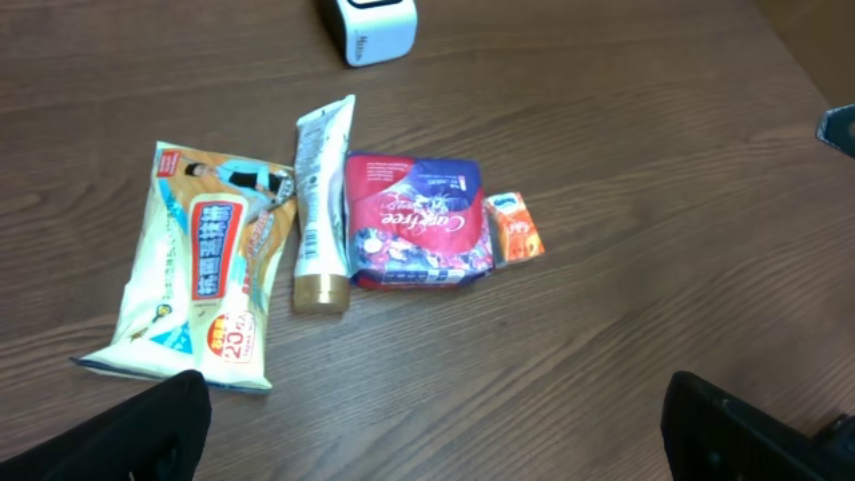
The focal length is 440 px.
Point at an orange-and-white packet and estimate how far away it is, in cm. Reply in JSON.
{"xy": [517, 246], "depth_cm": 44.3}
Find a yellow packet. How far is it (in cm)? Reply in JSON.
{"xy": [221, 206], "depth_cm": 36.2}
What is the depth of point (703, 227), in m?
0.571
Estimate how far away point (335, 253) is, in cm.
37.0
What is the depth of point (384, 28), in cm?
47.5
